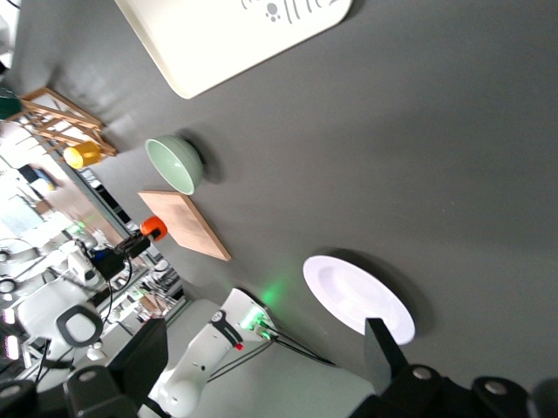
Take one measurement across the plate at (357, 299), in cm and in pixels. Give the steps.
Actual span ≈ 21.6 cm
Opposite edges: (304, 263), (414, 336)
Apparent span = √((414 − 304)² + (336 − 263)²) = 132 px
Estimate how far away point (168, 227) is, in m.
1.144
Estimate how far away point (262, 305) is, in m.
1.087
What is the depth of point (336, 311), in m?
0.677
